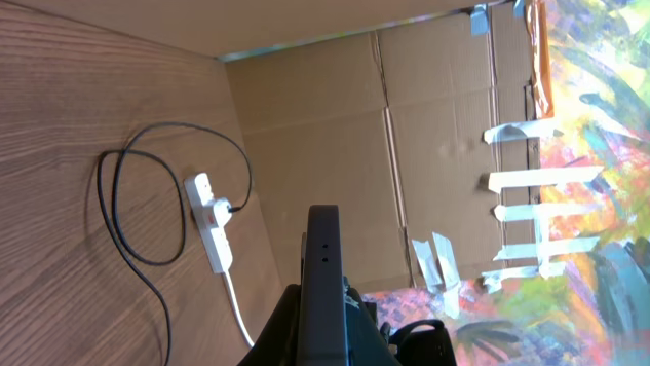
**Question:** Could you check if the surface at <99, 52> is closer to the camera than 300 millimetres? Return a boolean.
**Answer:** false

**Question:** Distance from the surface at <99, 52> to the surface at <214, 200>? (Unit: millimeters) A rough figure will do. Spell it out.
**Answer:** three hundred ten millimetres

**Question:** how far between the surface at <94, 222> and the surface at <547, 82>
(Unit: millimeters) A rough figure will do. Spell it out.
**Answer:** one thousand one hundred thirteen millimetres

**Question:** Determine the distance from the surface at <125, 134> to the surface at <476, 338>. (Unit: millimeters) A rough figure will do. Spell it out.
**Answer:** one thousand two hundred eighteen millimetres

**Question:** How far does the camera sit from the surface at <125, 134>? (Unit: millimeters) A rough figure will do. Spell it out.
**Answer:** four hundred ninety-seven millimetres

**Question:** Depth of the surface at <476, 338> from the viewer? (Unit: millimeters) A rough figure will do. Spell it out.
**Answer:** one thousand one hundred forty-seven millimetres

